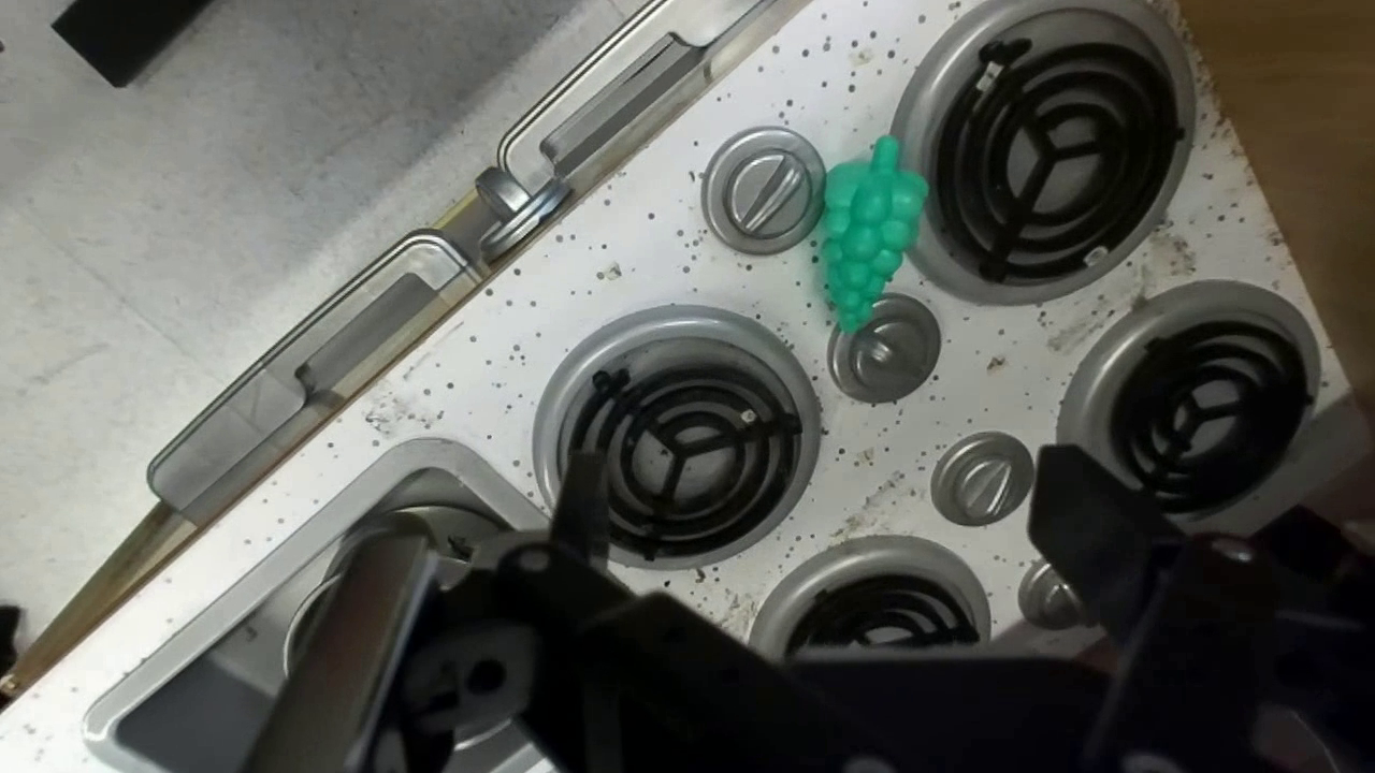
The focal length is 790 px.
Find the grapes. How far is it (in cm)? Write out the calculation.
Location: (872, 220)
Endpoints: (853, 334), (884, 137)
Size in pixels = √((884 - 853)² + (334 - 137)²) = 199 px
Physical size ≈ 8.4 cm
Distance from the camera = focal length × physical size / size in pixels = 790 × 8.4 / 199 = 33.3 cm
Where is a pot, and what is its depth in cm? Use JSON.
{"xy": [451, 520], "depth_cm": 40.0}
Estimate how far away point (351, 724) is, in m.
0.077
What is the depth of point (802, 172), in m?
0.332
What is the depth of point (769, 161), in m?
0.328
